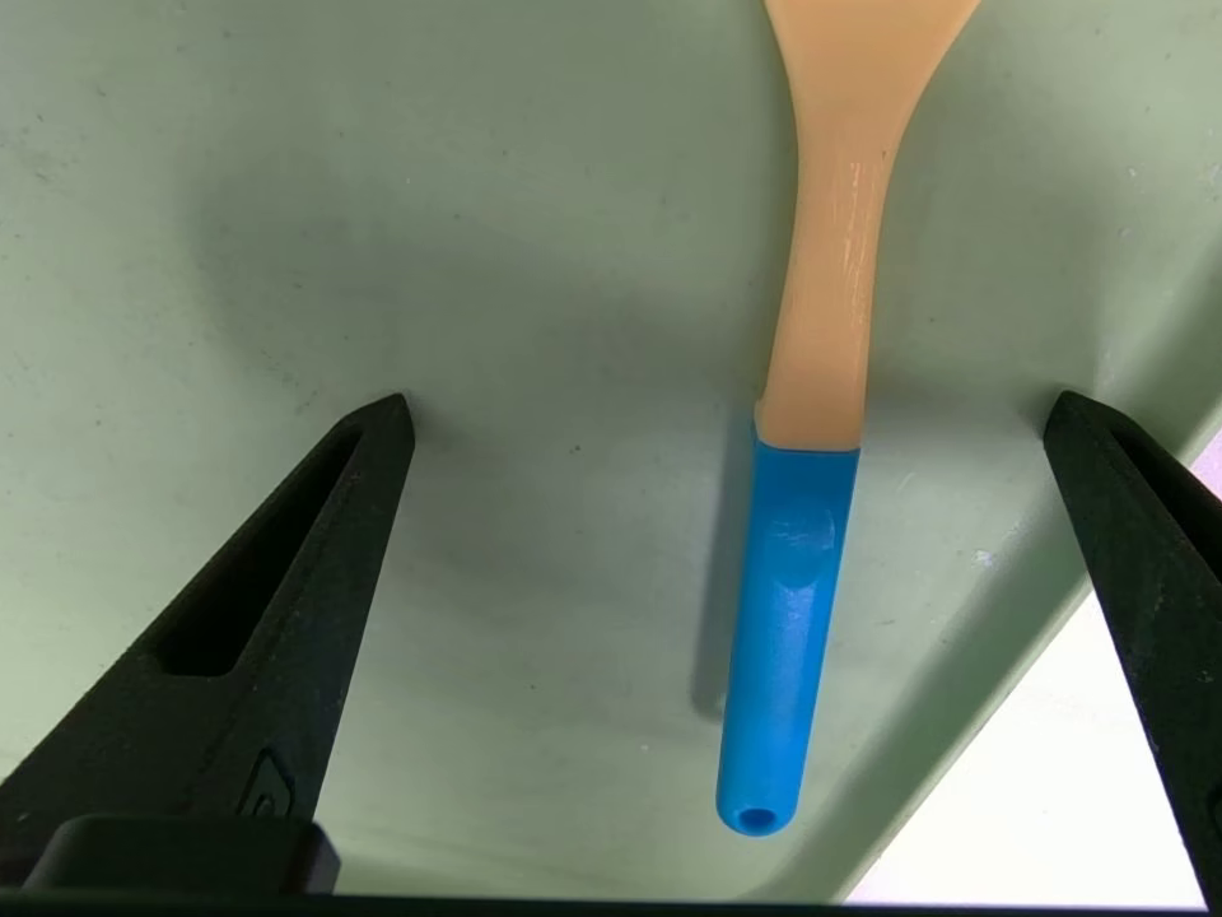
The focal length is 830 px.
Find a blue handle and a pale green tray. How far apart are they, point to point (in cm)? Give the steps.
Blue handle: at (801, 479), depth ≈ 11.2 cm
Pale green tray: at (213, 218), depth ≈ 10.9 cm
Gap in the image plane ≈ 8.6 cm
Depth gap = 11.2 - 10.9 = 0.3 cm
Straight-line distance = √(gap in the image plane² + depth gap²) = √(8.6² + 0.3²) = 8.6 cm
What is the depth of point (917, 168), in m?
0.104
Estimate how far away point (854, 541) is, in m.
0.134
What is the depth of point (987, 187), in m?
0.105
